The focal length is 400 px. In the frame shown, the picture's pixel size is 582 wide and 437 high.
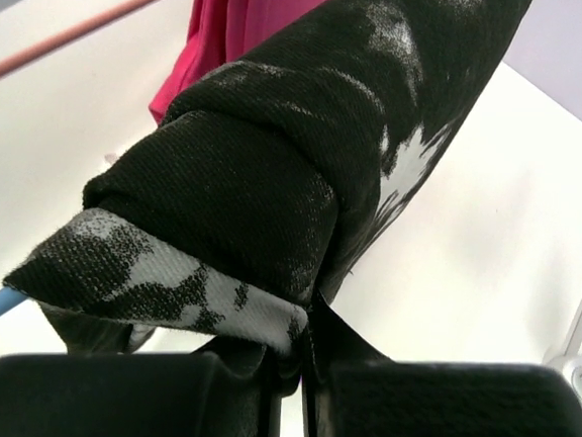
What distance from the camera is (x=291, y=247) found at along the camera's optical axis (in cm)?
9.2

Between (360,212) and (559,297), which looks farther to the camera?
(559,297)

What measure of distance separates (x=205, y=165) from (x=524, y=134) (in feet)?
1.920

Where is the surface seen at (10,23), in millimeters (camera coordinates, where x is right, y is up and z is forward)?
(-330, 229, 477)

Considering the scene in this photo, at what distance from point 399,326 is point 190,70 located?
32.4cm

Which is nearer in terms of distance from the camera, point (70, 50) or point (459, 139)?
point (70, 50)

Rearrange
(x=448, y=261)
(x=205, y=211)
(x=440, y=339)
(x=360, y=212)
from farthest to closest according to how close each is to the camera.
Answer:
(x=448, y=261) > (x=440, y=339) > (x=360, y=212) > (x=205, y=211)

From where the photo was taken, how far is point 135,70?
48.1cm

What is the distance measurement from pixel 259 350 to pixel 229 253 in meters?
0.021

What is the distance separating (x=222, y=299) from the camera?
82mm

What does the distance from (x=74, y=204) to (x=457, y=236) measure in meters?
0.430

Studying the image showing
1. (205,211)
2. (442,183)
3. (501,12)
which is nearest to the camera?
(205,211)

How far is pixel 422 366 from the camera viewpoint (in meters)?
0.033

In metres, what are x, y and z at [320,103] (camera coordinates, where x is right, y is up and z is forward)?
(0.008, 0.030, 0.103)

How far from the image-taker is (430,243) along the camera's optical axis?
0.463 metres

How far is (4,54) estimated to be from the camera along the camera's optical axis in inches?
18.19

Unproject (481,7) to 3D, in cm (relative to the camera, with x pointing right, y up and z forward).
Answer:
(6.9, 7.6, 14.2)

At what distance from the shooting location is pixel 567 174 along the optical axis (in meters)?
0.534

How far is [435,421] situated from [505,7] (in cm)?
17.2

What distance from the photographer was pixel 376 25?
123 mm

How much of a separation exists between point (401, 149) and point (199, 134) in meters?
0.068

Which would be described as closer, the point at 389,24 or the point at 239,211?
the point at 239,211

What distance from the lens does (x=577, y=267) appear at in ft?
1.585
